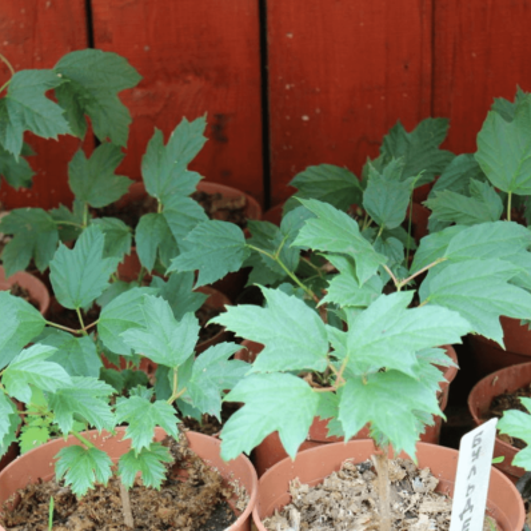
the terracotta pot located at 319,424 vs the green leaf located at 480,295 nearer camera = the green leaf
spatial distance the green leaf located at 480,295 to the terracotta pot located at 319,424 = 163 millimeters
